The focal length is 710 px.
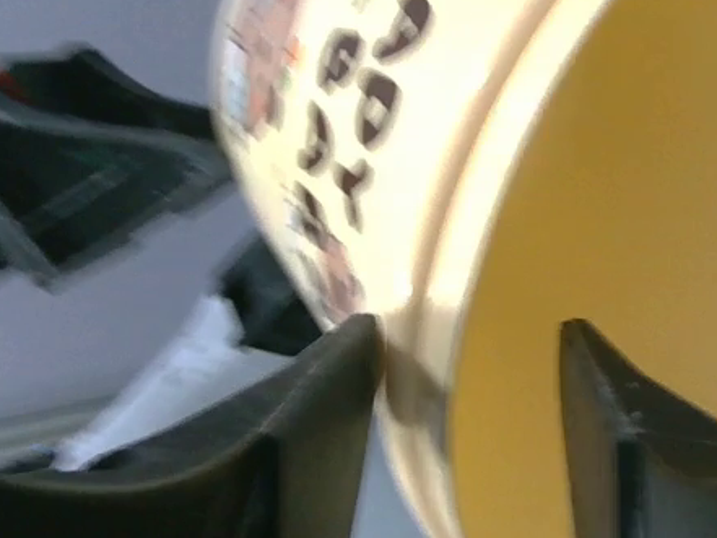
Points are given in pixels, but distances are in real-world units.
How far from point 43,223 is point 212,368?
22.4cm

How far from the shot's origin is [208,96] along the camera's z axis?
0.723 metres

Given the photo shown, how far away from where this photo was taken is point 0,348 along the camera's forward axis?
2.430ft

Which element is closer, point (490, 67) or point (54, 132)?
point (490, 67)

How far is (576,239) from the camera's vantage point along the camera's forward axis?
5.17 inches

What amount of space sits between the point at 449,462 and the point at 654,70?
0.083 metres

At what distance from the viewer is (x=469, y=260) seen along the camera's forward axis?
0.121 metres

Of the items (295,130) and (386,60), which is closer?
(386,60)

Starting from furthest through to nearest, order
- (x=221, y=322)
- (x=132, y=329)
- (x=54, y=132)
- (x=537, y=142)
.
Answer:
(x=132, y=329)
(x=221, y=322)
(x=54, y=132)
(x=537, y=142)

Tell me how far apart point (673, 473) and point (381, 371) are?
3.43 inches

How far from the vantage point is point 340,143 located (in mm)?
158

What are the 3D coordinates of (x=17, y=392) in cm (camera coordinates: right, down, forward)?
(-32.6, 11.9, 76.8)

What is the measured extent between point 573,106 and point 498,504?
0.268ft

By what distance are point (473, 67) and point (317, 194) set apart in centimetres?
5.9

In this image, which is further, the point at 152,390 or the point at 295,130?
the point at 152,390

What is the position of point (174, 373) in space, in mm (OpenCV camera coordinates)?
(-123, 71, 522)

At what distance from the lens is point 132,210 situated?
29.9 centimetres

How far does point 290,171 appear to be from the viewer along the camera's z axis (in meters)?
0.183

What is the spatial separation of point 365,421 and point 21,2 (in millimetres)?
605

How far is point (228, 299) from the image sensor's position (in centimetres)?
50.8

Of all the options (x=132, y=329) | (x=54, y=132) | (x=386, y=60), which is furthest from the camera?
(x=132, y=329)

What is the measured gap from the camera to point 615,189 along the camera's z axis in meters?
0.131

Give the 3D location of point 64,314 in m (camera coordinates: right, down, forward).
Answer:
(-0.279, 0.043, 0.755)
